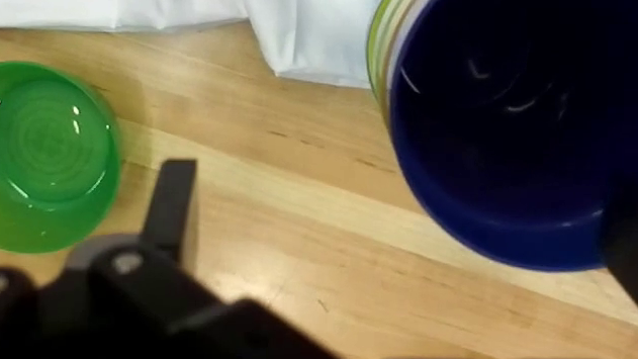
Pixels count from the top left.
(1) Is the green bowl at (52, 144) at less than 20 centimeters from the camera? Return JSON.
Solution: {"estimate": false}
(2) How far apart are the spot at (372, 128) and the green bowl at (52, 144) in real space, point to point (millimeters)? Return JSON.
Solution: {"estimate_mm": 209}
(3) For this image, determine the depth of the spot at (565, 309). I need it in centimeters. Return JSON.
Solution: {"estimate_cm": 50.8}
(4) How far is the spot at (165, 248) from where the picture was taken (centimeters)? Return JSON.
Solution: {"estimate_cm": 12.3}
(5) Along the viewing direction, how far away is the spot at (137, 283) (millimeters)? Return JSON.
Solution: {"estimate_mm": 108}
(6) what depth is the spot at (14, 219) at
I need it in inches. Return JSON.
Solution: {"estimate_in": 18.7}
